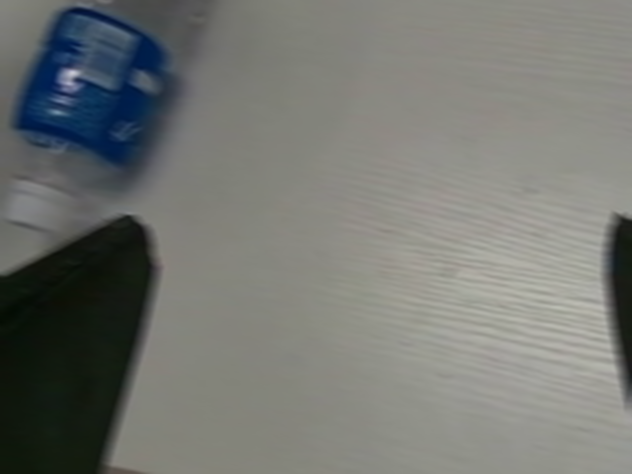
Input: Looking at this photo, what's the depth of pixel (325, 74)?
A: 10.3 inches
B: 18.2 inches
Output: B: 18.2 inches
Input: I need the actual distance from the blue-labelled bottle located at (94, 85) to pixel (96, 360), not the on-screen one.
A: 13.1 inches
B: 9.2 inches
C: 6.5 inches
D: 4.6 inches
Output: A: 13.1 inches
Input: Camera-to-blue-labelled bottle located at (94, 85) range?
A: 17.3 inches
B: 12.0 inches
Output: A: 17.3 inches
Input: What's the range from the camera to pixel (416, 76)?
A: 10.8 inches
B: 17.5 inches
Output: B: 17.5 inches
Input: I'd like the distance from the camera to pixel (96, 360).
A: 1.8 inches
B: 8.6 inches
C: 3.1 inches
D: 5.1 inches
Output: D: 5.1 inches
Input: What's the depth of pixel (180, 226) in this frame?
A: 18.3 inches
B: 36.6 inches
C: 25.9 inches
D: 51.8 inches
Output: A: 18.3 inches
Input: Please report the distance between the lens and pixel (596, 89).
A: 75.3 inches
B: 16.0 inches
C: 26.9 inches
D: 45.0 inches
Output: B: 16.0 inches
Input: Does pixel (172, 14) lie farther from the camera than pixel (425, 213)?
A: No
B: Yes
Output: B: Yes
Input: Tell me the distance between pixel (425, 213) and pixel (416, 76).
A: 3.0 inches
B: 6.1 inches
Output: A: 3.0 inches
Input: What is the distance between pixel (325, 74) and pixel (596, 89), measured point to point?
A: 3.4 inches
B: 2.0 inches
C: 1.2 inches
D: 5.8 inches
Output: D: 5.8 inches
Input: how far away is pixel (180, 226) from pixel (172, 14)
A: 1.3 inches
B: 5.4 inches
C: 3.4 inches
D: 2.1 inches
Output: B: 5.4 inches
